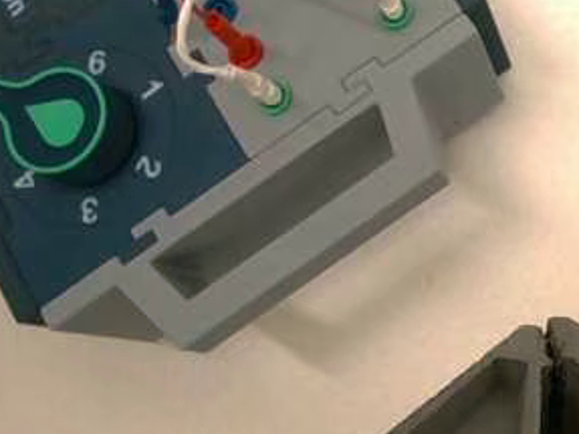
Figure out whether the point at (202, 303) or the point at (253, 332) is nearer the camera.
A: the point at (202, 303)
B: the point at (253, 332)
A

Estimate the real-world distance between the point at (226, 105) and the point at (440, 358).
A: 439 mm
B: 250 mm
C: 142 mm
C

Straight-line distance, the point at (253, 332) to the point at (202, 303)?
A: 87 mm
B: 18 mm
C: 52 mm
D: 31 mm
A

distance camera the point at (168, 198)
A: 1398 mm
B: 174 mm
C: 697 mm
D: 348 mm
D

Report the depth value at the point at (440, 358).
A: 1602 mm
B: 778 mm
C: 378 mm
C

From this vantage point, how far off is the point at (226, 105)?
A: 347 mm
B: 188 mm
A

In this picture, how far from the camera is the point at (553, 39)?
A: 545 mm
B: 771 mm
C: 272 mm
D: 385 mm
D

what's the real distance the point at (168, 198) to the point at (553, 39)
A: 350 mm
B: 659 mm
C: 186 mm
C

